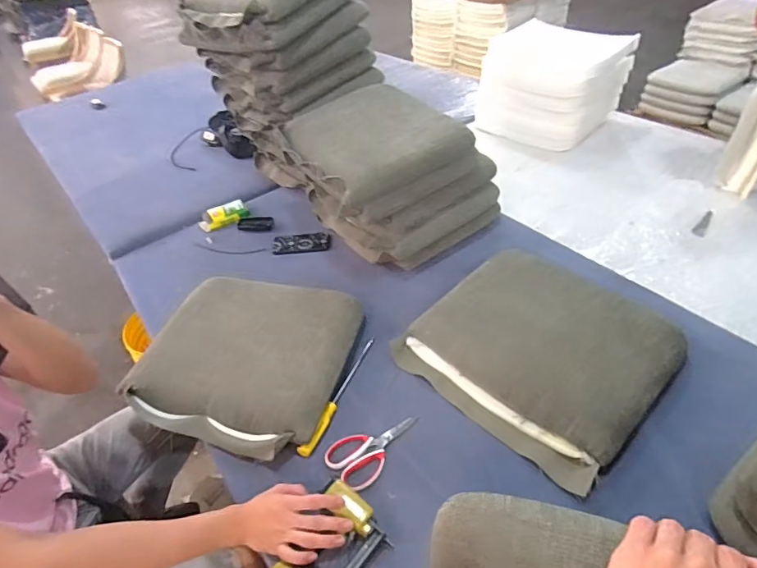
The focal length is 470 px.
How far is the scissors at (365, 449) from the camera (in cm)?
85.5
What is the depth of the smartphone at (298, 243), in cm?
136.5
